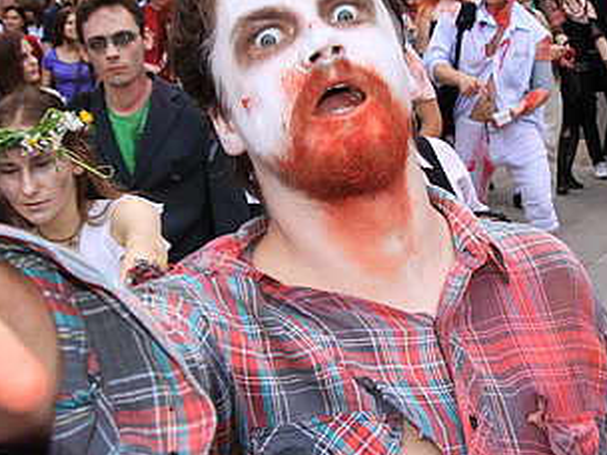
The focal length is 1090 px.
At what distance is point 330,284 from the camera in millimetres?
1731

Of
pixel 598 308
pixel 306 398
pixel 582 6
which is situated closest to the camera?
pixel 306 398

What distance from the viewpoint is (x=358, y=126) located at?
5.62ft

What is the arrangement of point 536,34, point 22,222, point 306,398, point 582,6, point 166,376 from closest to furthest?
point 166,376 → point 306,398 → point 22,222 → point 536,34 → point 582,6

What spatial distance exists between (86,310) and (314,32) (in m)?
0.72

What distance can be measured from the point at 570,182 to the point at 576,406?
795 cm

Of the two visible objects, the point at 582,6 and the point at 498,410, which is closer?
the point at 498,410

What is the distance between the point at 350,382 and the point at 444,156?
2856 mm

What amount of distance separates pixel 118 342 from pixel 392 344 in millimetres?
521

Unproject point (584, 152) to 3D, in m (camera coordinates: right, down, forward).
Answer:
(2.98, -0.80, 11.36)

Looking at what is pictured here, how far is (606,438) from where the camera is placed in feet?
5.99

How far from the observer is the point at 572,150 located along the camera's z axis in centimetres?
937

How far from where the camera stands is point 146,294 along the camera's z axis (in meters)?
1.68

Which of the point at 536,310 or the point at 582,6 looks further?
the point at 582,6

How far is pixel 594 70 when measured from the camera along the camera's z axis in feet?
31.0

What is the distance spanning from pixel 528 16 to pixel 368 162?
5670mm

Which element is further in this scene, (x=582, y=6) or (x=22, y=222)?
(x=582, y=6)

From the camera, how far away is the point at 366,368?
164cm

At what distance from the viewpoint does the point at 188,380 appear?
134 centimetres

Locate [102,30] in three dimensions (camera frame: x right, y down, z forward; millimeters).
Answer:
(-804, -797, 4495)

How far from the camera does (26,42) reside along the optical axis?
25.8 ft

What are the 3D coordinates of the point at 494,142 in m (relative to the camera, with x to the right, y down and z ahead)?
(1.23, -0.55, 6.95)

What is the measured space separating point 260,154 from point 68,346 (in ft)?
2.11
